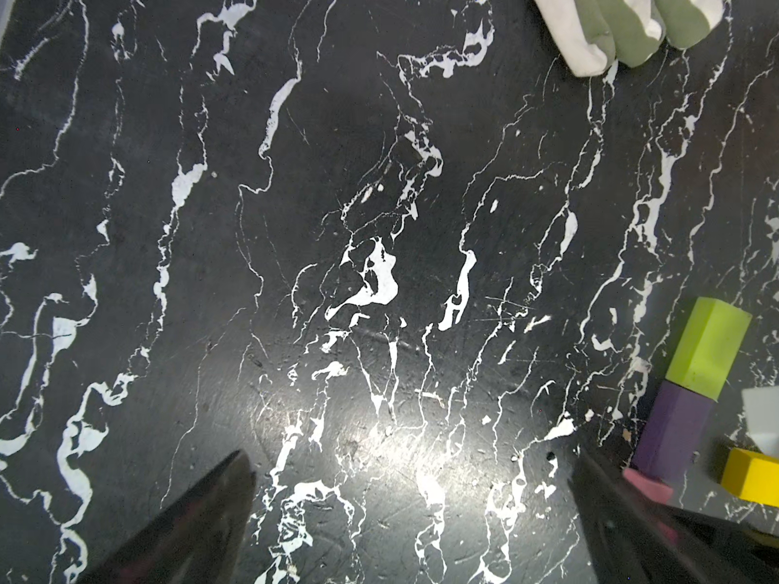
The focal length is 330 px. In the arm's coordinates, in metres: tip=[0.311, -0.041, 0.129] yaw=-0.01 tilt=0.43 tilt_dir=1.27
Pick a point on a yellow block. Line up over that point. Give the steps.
Yellow block: pixel (757, 478)
Spot straight below the gripper: (395, 356)
Offset right in the image ≈ 0.258 m
Offset up in the image ≈ -0.087 m
Image right, in the arm's axes = (cos(yaw), sin(yaw)) = (cos(-0.01), sin(-0.01)) = (1.000, -0.010)
Image up, in the arm's axes = (-sin(yaw), cos(yaw)) = (0.010, 1.000)
Move = offset right · image right + offset up · image up = 0.258 · (1.000, -0.010) + (-0.087) · (0.010, 1.000) = (0.257, -0.090) m
Goal = tip + move = (0.311, -0.041) + (0.257, -0.090) = (0.568, -0.131) m
Distance to move = √(0.257² + (-0.090)²) = 0.272 m
Lined up before the move (within 0.02 m)? 0.272 ≥ 0.02, so no
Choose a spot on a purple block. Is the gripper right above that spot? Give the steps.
Purple block: pixel (670, 437)
Spot straight below the gripper: (395, 356)
Offset right in the image ≈ 0.187 m
Offset up in the image ≈ -0.055 m
Image right, in the arm's axes = (cos(yaw), sin(yaw)) = (cos(-0.01), sin(-0.01)) = (1.000, -0.010)
Image up, in the arm's axes = (-sin(yaw), cos(yaw)) = (0.010, 1.000)
Move = offset right · image right + offset up · image up = 0.187 · (1.000, -0.010) + (-0.055) · (0.010, 1.000) = (0.186, -0.057) m
Goal = tip + move = (0.311, -0.041) + (0.186, -0.057) = (0.497, -0.098) m
Distance to move = √(0.186² + (-0.057)²) = 0.195 m
Lined up (within 0.02 m)? 0.195 ≥ 0.02, so no
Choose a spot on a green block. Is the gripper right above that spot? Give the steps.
Green block: pixel (709, 346)
Spot straight below the gripper: (395, 356)
Offset right in the image ≈ 0.212 m
Offset up in the image ≈ 0.004 m
Image right, in the arm's axes = (cos(yaw), sin(yaw)) = (cos(-0.01), sin(-0.01)) = (1.000, -0.010)
Image up, in the arm's axes = (-sin(yaw), cos(yaw)) = (0.010, 1.000)
Move = offset right · image right + offset up · image up = 0.212 · (1.000, -0.010) + 0.004 · (0.010, 1.000) = (0.212, 0.002) m
Goal = tip + move = (0.311, -0.041) + (0.212, 0.002) = (0.523, -0.039) m
Distance to move = √(0.212² + 0.002²) = 0.212 m
Lined up (within 0.02 m)? 0.212 ≥ 0.02, so no
